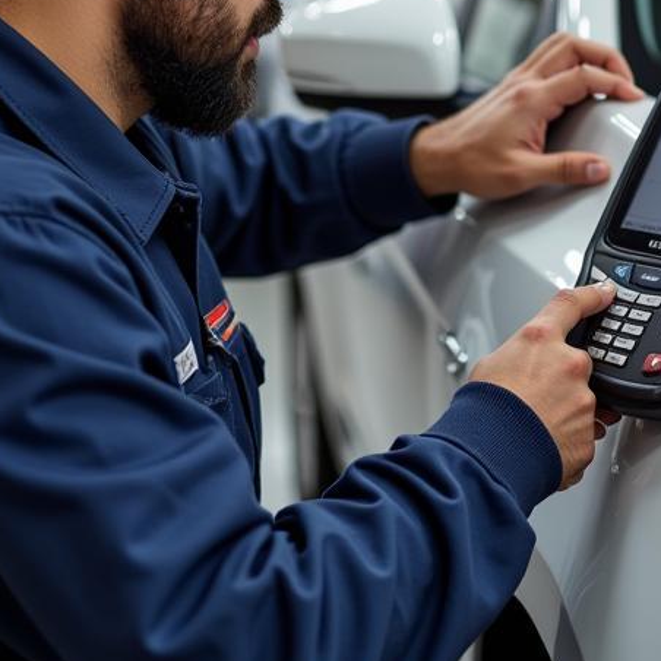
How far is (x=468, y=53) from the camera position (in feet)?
7.79

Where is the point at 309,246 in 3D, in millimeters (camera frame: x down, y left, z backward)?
(-101, 25, -1890)

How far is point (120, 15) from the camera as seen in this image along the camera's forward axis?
46.2 inches

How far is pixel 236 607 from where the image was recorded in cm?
94

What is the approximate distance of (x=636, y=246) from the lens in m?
1.22

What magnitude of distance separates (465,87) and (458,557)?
1.06m

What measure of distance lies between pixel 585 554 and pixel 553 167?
1.65ft

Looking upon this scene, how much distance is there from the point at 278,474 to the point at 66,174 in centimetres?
265

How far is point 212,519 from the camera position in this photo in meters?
0.97

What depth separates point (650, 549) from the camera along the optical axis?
102cm

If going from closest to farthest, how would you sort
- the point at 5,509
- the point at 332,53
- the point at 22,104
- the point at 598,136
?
the point at 5,509, the point at 22,104, the point at 598,136, the point at 332,53

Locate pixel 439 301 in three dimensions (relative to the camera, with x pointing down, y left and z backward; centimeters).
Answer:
(-3, -12, -169)

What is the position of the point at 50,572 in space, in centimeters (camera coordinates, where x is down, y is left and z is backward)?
(14, 16, -93)

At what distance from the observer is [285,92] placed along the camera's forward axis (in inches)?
145

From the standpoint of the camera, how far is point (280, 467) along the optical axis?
3745mm

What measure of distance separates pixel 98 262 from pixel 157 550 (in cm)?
20

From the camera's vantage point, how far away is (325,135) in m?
1.89

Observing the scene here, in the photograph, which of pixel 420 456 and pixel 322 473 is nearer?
pixel 420 456

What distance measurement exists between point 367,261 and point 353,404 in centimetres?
25

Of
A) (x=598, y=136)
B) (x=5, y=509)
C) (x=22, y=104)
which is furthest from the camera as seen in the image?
(x=598, y=136)

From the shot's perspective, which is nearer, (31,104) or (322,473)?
(31,104)

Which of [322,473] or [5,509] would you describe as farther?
[322,473]

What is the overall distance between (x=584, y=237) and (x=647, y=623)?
1.56 feet
